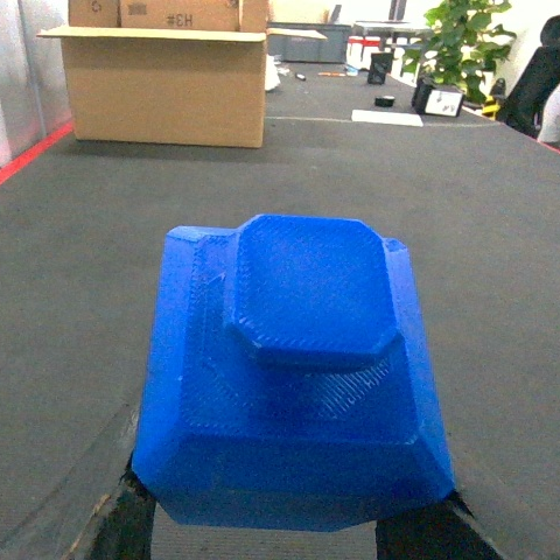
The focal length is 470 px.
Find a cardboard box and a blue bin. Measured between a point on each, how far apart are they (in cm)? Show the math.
Cardboard box: pixel (186, 20), depth ~ 101.3 cm
Blue bin: pixel (292, 414), depth ~ 6.4 cm
Offset across the image ~ 61.5 cm
Depth offset = 101.3 - 6.4 = 94.9 cm
Distance = sqrt(offset across the image**2 + depth offset**2) = sqrt(61.5**2 + 94.9**2) = 113.1 cm
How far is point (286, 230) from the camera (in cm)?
7.3
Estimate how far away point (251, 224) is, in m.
0.074
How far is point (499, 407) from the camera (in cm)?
42.4
